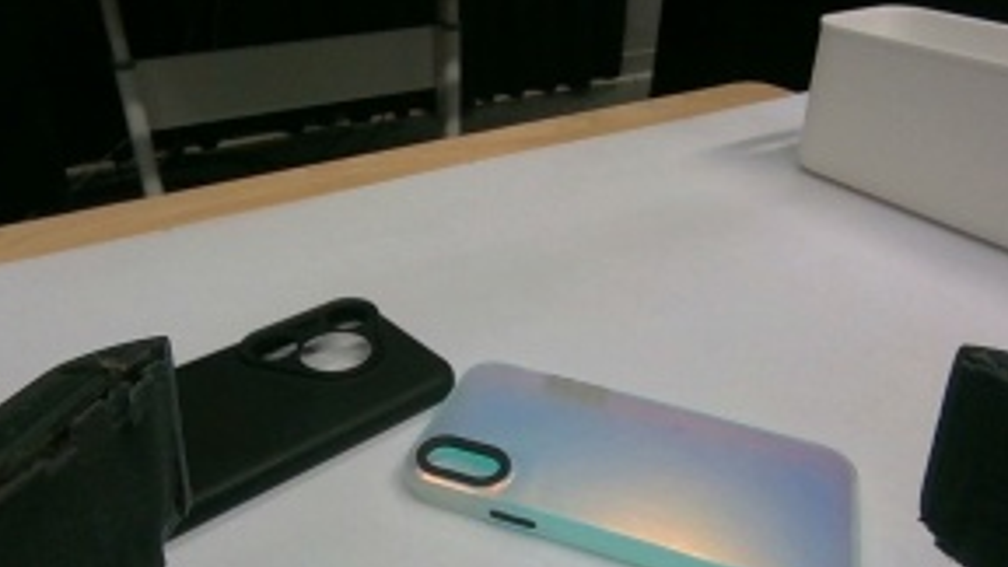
[INFO] camera-to-matte black phone case seen at (309, 386) distance: 28.7 cm.
[INFO] length (the iridescent phone case seen at (642, 484)): 14.3 cm.
[INFO] real distance the matte black phone case seen at (309, 386) to the iridescent phone case seen at (642, 484): 12.7 cm.
